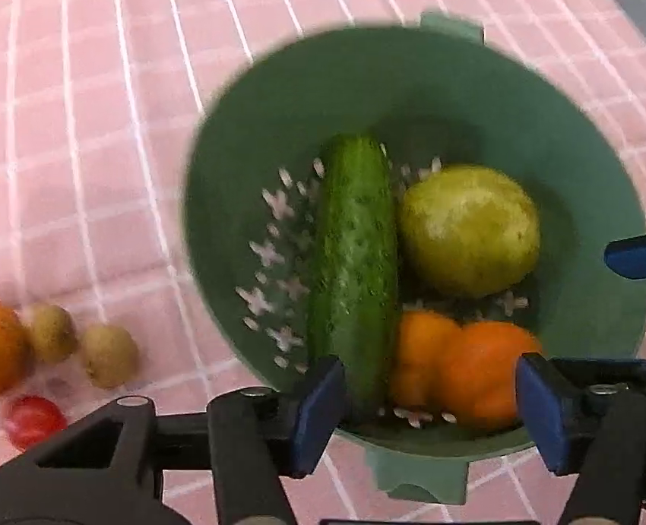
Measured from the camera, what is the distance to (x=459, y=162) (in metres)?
0.296

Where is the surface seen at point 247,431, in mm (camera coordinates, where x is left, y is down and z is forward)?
(13, 28, 92)

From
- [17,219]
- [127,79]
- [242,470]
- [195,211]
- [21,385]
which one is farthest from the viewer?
[127,79]

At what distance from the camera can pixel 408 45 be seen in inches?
10.01

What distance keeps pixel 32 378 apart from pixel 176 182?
0.123 m

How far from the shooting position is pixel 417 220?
0.245m

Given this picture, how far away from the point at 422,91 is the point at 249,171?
9.5 centimetres

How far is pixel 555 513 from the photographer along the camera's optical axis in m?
0.237

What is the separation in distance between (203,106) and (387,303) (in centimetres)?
16.7

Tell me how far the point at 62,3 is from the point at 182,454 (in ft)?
1.160

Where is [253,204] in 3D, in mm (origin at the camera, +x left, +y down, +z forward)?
(33, -27, 269)

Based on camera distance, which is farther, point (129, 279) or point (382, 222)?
point (129, 279)

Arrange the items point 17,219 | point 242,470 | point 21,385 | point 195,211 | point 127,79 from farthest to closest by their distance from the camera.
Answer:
point 127,79
point 17,219
point 21,385
point 195,211
point 242,470

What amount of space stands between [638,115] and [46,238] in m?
0.398

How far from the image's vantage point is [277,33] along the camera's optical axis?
1.128ft

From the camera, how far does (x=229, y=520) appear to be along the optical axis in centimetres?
6.8

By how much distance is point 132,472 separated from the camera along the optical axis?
76mm

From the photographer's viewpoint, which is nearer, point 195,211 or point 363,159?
point 195,211

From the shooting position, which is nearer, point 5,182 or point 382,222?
point 382,222

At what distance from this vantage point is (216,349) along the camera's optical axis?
0.834 feet

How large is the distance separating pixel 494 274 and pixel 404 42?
116 mm

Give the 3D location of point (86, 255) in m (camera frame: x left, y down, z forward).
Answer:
(0.117, -0.002, 0.263)

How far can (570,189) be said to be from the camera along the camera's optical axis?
0.846 feet
